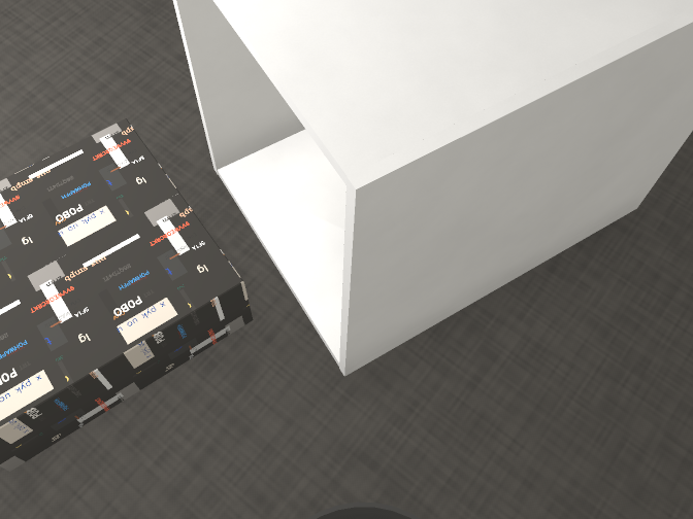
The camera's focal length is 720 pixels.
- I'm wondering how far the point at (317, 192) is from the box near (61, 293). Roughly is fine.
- 230 millimeters
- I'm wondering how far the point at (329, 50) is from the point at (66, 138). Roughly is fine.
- 386 millimeters
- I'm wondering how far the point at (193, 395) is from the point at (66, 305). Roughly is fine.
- 117 millimeters
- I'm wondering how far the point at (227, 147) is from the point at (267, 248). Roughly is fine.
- 97 millimeters
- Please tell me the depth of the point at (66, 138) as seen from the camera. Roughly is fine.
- 665 millimeters
